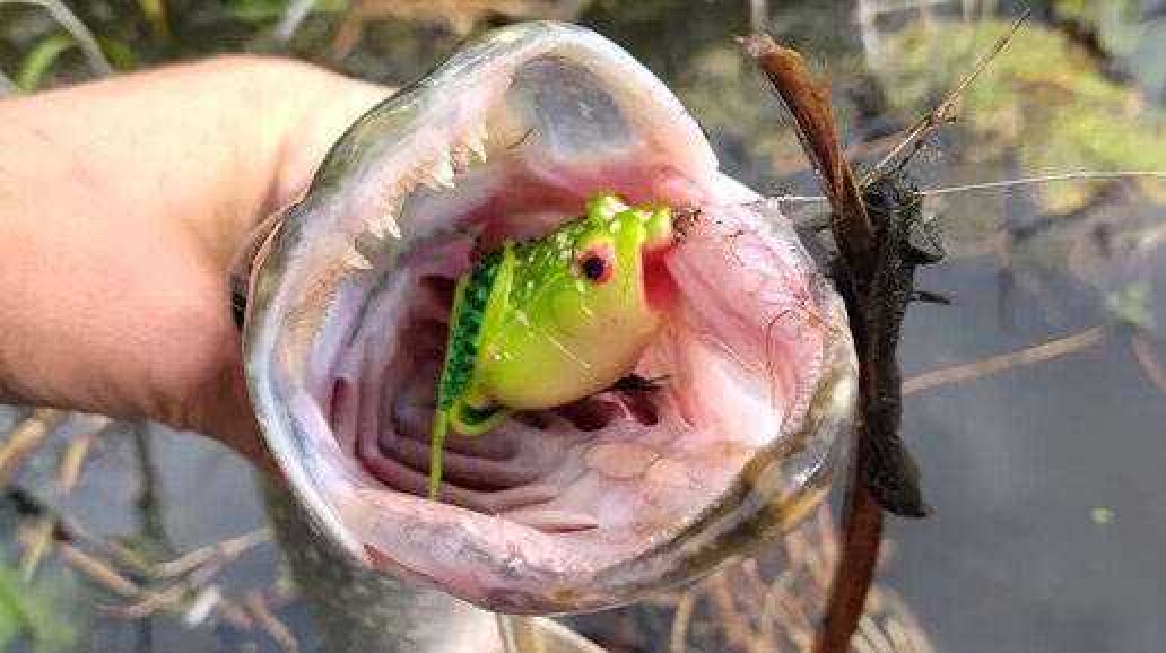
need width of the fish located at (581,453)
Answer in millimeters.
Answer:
91 millimeters
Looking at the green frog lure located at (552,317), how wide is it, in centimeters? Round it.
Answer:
3 centimeters
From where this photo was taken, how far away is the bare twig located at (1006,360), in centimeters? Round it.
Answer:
72 centimeters
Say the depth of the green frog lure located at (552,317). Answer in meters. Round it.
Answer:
0.41 meters
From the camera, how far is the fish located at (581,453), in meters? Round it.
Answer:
0.43 meters
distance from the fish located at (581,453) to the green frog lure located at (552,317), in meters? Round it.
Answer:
0.03 meters
